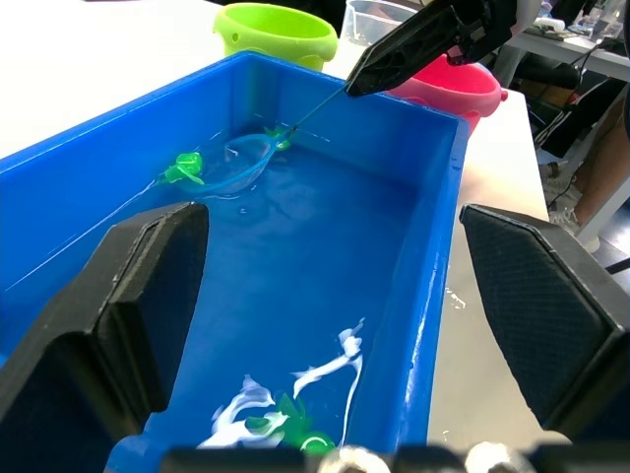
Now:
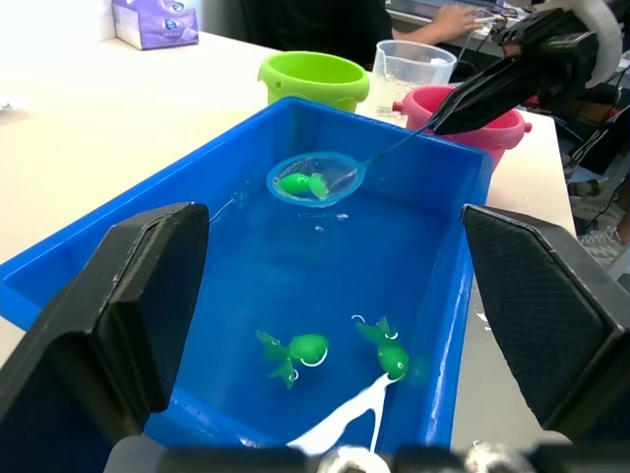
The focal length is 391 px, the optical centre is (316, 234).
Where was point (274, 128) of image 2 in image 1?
[229, 84]
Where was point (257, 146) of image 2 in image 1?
[209, 103]
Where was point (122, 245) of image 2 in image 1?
on the gripper
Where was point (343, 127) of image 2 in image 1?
[307, 87]
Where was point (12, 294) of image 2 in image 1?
out of view
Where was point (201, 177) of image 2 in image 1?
[138, 134]
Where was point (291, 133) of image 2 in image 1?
[250, 92]
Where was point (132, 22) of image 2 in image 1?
out of view
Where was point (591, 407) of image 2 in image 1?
on the gripper
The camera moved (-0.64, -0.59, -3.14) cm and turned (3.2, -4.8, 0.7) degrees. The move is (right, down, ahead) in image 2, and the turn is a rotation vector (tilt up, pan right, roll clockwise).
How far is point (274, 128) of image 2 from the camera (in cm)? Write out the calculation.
In image 1: (229, 84)
Lens distortion: small
Without the rotation = (229, 84) rotated by (-3.2, 4.8, -0.7) degrees = (263, 111)
Parallax in y = 111 - 128 = -17 px
Pixels from centre = 111 - 234 = -123 px
Depth = (focal length * move down - pixels from centre * move ahead) / parallax = (391 * (-0.59) - (-123) * (-3.14)) / (-17) = (-230.69 - 386.22) / (-17) = -616.91 / (-17) = 36.3 cm
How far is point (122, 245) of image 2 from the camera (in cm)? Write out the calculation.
In image 1: it moves with the camera, so can't triangulate
Depth: about 6.6 cm
